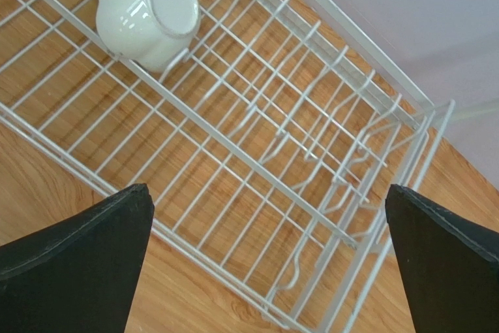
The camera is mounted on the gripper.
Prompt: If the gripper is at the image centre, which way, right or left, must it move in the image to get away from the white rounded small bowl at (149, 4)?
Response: right

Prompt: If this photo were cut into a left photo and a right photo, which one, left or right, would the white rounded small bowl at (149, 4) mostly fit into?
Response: left

